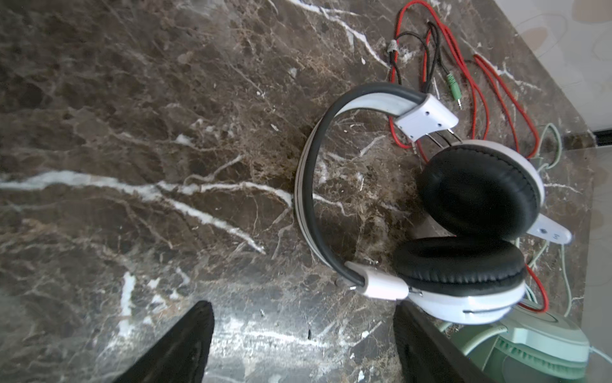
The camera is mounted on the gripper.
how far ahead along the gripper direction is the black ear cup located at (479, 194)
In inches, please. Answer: 4.4 in
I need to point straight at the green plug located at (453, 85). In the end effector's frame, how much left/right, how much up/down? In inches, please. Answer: right 7.9 in, up 3.1 in
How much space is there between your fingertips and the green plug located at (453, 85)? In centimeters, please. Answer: 32.5 cm
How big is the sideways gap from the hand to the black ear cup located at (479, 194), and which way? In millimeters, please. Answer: right 164 mm
